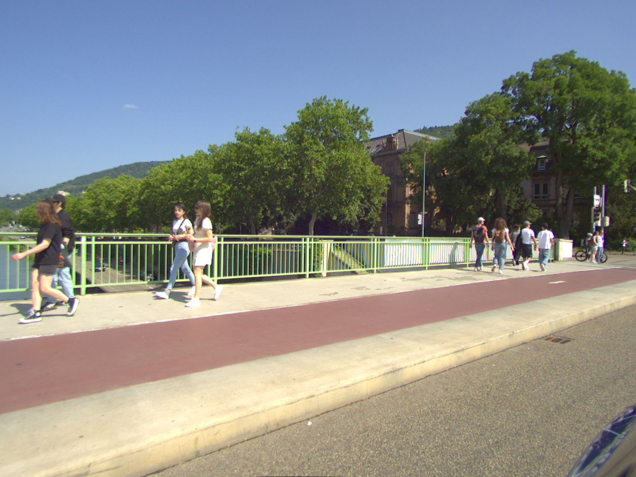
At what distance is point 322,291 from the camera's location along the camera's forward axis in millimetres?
8078

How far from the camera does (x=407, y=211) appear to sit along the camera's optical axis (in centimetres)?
7067

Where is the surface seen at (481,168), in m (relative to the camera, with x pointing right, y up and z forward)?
(17.40, 7.22, 43.12)

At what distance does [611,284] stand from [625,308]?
2538 millimetres

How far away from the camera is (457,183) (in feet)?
153

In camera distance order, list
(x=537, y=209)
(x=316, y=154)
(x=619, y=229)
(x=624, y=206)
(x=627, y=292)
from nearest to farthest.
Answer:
(x=627, y=292), (x=316, y=154), (x=624, y=206), (x=619, y=229), (x=537, y=209)

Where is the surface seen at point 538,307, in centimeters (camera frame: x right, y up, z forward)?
(397, -119, 734)

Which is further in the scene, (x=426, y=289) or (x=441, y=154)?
(x=441, y=154)

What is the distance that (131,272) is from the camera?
722 cm

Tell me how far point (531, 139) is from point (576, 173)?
756 cm

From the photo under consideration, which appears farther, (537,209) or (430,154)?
(537,209)

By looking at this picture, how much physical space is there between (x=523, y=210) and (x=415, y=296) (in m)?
58.2

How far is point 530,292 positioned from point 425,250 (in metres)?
4.47

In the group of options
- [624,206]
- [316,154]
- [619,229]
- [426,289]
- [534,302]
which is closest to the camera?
[534,302]

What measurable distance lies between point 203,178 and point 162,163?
78.4 ft

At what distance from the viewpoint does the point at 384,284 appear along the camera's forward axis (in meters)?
9.38

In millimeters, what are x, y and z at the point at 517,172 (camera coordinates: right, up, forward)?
(20975, 6698, 42692)

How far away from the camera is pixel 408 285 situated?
920 cm

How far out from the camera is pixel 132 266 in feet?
23.7

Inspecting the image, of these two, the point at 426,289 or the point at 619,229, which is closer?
the point at 426,289

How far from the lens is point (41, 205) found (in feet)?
16.1

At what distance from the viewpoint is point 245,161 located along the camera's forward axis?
43.0 m

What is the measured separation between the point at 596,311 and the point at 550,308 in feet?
3.66
